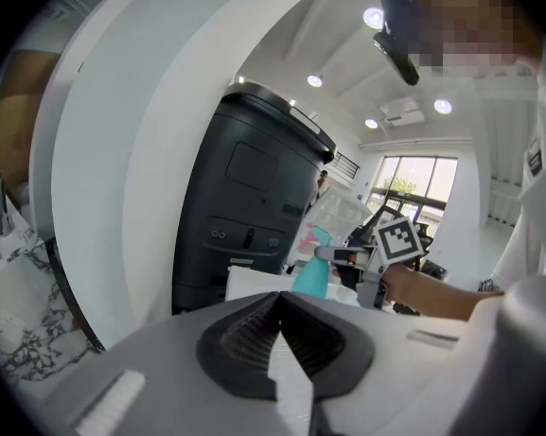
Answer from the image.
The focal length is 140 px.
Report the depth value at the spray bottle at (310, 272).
The spray bottle at (310, 272) sits 0.276 meters from the camera.
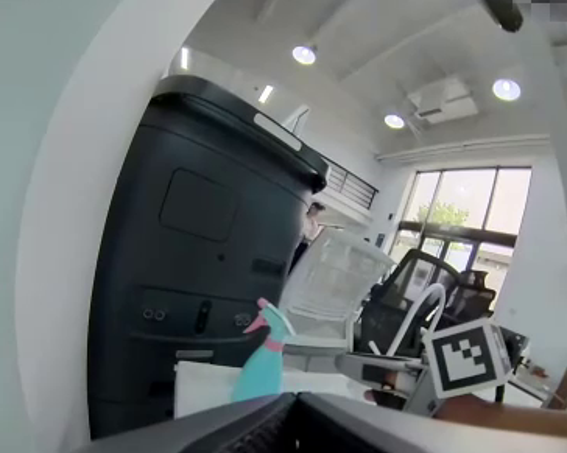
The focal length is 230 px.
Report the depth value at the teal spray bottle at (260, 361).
The teal spray bottle at (260, 361) sits 0.343 meters from the camera.
